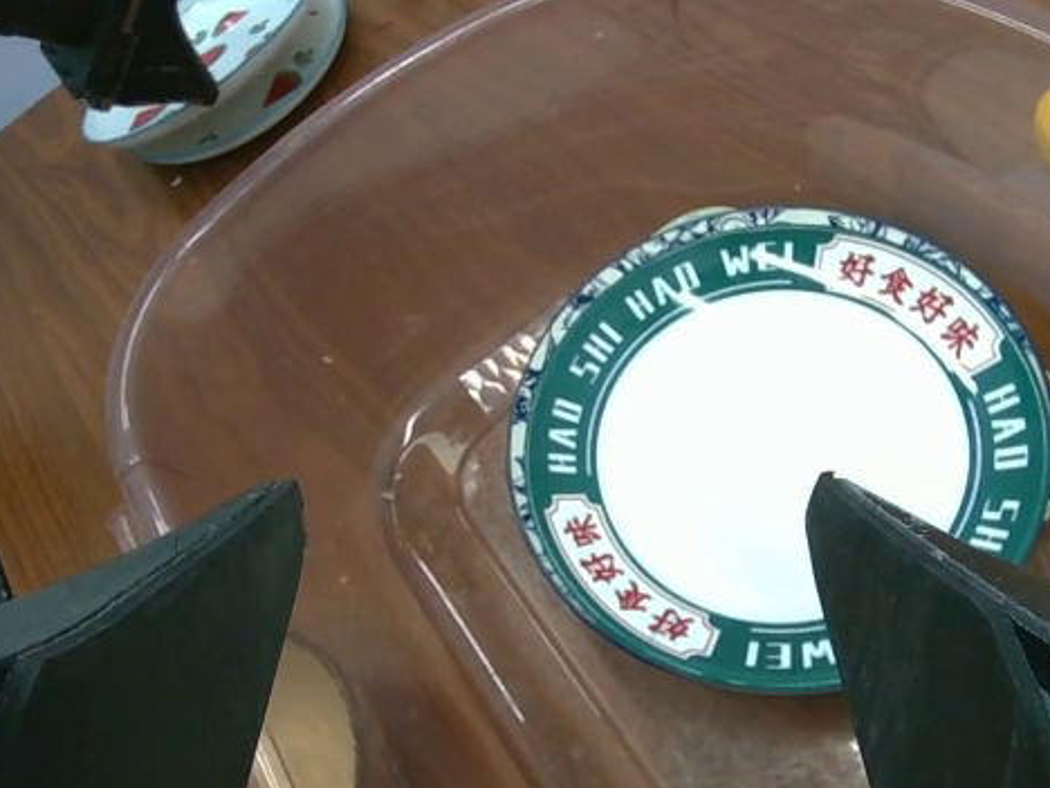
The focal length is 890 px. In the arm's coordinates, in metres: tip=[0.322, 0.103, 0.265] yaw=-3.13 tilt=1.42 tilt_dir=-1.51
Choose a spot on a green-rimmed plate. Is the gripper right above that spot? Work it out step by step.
Green-rimmed plate: pixel (763, 349)
Where the gripper would land: (738, 738)
Gap right in the picture: about 0.032 m
Gap up in the picture: about 0.149 m
Picture right, in the arm's axes = (cos(yaw), sin(yaw)) = (cos(-3.13), sin(-3.13)) = (-1.000, -0.012)
Picture up, in the arm's axes = (-sin(yaw), cos(yaw)) = (0.012, -1.000)
Move = gap right * picture right + gap up * picture up = 0.032 * (-1.000, -0.012) + 0.149 * (0.012, -1.000) = (-0.030, -0.149) m
New position = tip + move = (0.322, 0.103) + (-0.030, -0.149) = (0.292, -0.046) m
Distance to move = sqrt((-0.030)^2 + (-0.149)^2) = 0.152 m
Lined up (within 0.02 m)? 0.152 >= 0.02, so no
